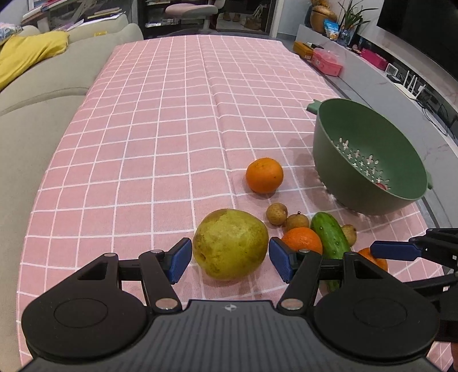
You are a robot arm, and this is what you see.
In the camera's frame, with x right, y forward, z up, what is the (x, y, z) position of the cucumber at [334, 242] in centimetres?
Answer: 10.5, 19.4, -5.1
